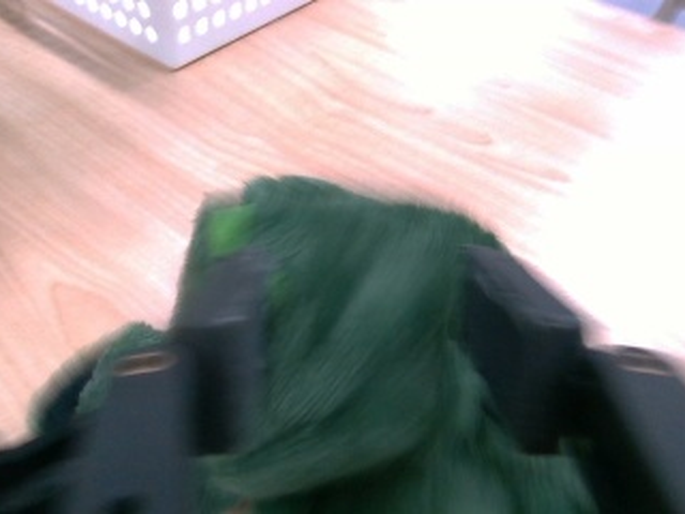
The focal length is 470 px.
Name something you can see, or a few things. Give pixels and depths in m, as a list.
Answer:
- green fabric (356, 322): 0.169 m

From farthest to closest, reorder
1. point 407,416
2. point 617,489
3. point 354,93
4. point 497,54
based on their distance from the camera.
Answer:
point 497,54, point 354,93, point 407,416, point 617,489

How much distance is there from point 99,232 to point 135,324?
0.183ft

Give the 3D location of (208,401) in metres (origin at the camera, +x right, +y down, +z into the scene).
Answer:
(-0.021, 0.023, 0.072)

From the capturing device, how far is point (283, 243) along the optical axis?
188 mm

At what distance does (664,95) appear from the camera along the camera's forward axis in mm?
322

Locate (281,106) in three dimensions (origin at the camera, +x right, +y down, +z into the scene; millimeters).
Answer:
(-38, -93, 284)

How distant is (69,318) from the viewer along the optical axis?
18.6cm

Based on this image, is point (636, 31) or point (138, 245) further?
point (636, 31)

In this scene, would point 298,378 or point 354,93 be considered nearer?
point 298,378

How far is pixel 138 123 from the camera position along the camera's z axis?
0.27m

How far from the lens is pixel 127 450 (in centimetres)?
5.2

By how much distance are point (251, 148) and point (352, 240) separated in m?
0.10

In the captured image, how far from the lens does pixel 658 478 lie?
0.173 feet

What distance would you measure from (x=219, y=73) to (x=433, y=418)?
0.825ft

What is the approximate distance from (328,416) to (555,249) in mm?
146

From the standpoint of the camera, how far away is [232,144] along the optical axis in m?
0.26

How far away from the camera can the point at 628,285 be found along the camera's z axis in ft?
0.72
